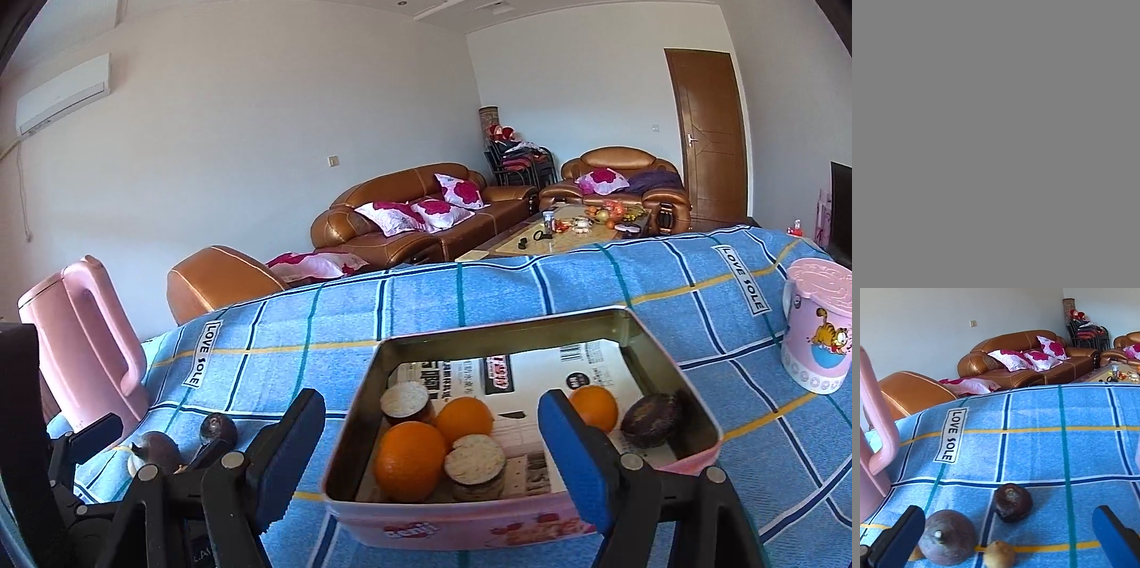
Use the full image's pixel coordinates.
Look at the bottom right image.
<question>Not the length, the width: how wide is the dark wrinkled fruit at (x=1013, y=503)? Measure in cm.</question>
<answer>Approximately 3.6 centimeters.</answer>
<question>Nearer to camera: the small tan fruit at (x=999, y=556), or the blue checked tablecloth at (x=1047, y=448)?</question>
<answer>the small tan fruit</answer>
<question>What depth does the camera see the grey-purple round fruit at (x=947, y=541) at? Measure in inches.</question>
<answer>5.2 inches or so.</answer>
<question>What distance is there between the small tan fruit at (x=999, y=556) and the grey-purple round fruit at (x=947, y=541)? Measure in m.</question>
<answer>I get 0.040 meters.</answer>
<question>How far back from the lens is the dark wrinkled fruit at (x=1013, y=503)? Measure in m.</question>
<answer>It's 0.181 meters away.</answer>
